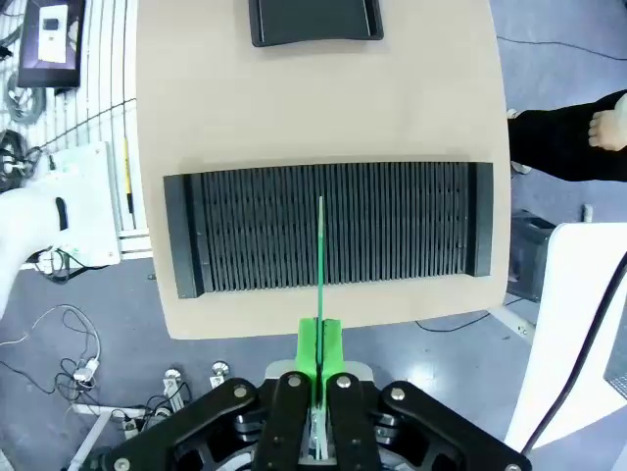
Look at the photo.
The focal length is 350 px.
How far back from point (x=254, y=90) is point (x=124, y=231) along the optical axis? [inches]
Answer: 6.3 inches
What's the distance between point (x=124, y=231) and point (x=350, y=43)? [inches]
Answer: 21.4 inches
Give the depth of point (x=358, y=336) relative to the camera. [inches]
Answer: 62.3 inches
